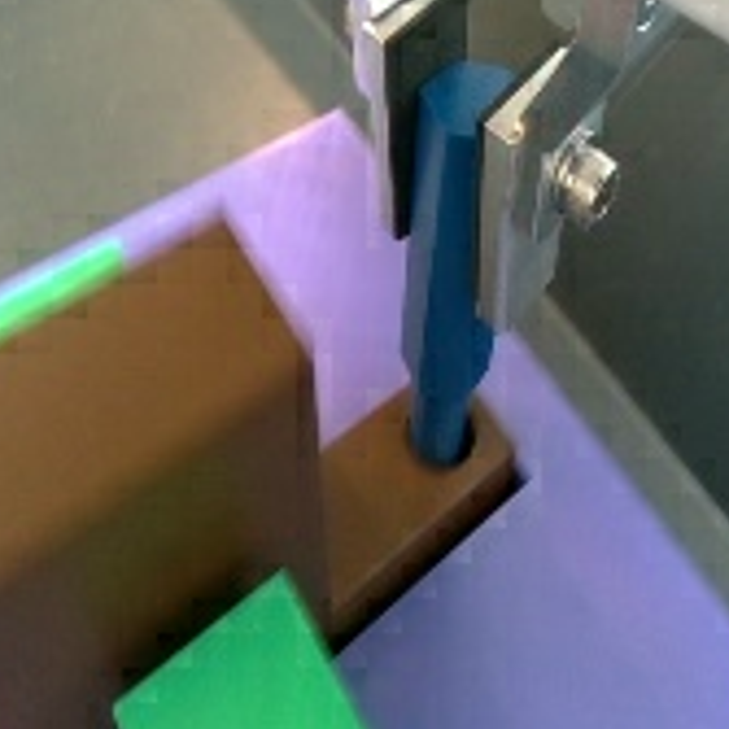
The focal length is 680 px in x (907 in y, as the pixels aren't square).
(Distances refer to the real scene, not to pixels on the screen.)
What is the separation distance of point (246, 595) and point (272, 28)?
0.976 feet

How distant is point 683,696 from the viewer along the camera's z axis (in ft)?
0.520

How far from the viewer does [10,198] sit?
0.307 m

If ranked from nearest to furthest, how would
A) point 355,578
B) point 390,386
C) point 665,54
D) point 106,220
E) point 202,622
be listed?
point 202,622, point 355,578, point 390,386, point 665,54, point 106,220

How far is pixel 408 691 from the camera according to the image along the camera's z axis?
0.159 metres

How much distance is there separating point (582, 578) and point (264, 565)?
9.1 centimetres

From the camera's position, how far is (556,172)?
0.360 feet

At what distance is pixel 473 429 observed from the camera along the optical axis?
0.609 ft

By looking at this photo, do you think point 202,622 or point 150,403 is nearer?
point 150,403

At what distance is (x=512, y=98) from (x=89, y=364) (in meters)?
0.073

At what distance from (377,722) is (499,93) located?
0.107m

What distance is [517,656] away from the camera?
16.3 cm

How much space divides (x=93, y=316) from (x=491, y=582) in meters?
0.110

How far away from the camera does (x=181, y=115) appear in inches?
13.21

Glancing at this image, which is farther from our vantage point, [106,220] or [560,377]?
[106,220]

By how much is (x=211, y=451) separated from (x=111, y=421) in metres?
0.014

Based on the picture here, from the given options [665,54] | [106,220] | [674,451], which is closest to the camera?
[665,54]

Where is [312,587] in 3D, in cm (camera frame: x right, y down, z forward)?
(-1.1, 3.4, 14.0)

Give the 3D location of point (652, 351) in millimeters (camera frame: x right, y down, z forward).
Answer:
(111, -4, 253)

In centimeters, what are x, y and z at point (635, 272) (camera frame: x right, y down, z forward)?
(10.4, -2.6, 25.4)

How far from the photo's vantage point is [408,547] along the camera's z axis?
173 mm

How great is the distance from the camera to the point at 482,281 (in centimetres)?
13.2

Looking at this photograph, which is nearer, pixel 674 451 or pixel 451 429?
pixel 451 429
